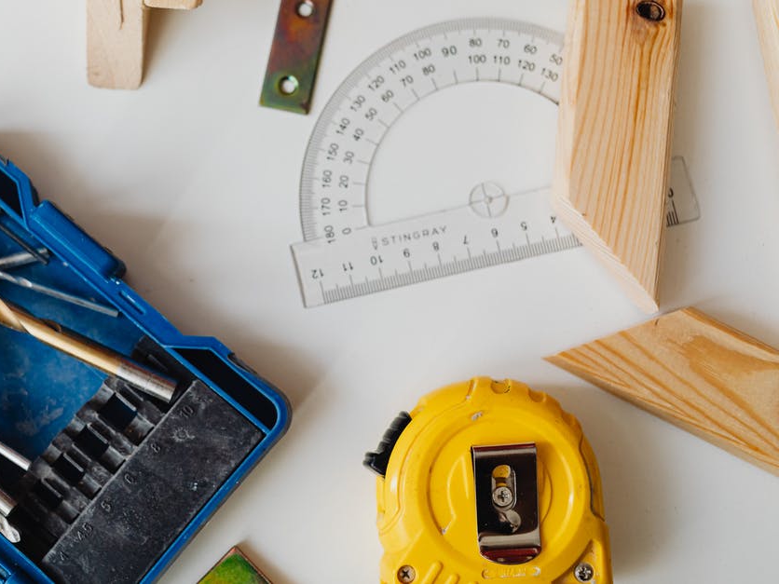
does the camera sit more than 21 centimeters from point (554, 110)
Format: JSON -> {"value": true}
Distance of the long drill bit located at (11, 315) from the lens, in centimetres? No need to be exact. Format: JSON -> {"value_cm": 48}
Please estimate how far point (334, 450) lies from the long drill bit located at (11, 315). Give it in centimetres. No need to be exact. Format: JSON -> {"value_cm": 11}
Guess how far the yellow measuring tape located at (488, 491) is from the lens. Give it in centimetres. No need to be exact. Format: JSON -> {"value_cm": 47}
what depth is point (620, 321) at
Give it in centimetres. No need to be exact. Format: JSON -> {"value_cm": 50}
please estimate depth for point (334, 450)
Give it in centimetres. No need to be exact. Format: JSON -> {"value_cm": 50}
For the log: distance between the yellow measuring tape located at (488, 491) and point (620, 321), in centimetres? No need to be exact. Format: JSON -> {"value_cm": 8}
